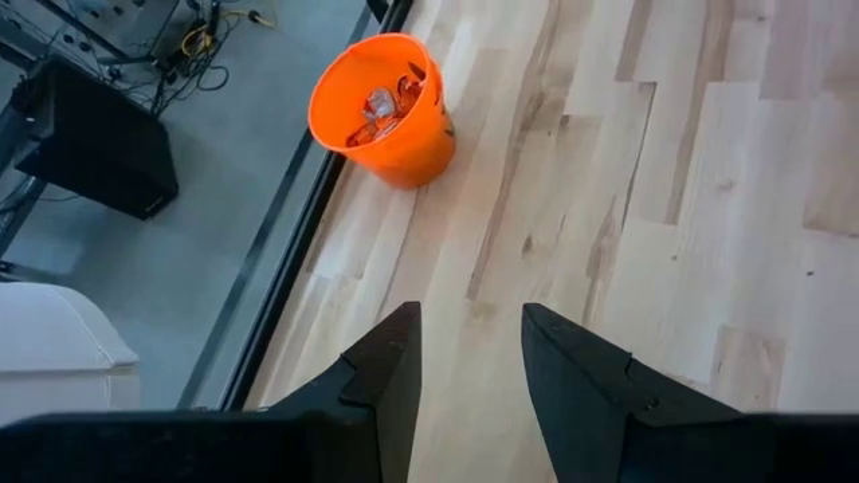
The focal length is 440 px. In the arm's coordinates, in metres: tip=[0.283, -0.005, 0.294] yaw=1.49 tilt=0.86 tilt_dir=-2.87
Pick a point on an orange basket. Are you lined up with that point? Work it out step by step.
Orange basket: pixel (383, 109)
Spot straight below the gripper: (582, 410)
Gap right in the picture ≈ -0.162 m
Gap up in the picture ≈ 0.318 m
Picture right, in the arm's axes = (cos(yaw), sin(yaw)) = (cos(1.49), sin(1.49)) = (0.081, 0.997)
Picture up, in the arm's axes = (-sin(yaw), cos(yaw)) = (-0.997, 0.081)
Move = gap right · picture right + gap up · picture up = -0.162 · (0.081, 0.997) + 0.318 · (-0.997, 0.081) = (-0.330, -0.136) m
Target = tip + move = (0.283, -0.005) + (-0.330, -0.136) = (-0.047, -0.141) m
Length of the move = √((-0.330)² + (-0.136)²) = 0.357 m
Lined up (within 0.02 m)? 0.357 ≥ 0.02, so no
